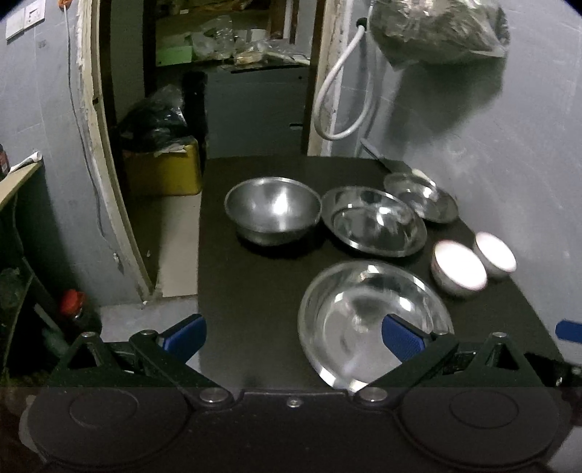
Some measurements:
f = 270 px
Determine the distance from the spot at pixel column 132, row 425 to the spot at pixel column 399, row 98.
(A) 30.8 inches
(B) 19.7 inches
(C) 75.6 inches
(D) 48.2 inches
(A)
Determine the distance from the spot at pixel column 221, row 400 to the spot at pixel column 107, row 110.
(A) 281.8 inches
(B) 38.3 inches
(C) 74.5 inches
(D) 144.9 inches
(B)
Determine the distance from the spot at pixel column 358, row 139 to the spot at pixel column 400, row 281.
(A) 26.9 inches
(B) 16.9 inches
(A)
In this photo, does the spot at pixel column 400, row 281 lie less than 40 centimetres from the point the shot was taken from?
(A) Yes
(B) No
(A)
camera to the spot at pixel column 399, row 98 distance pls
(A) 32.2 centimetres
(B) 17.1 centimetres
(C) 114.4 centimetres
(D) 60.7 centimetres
(D)
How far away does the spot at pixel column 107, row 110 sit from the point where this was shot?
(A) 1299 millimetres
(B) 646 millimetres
(B)
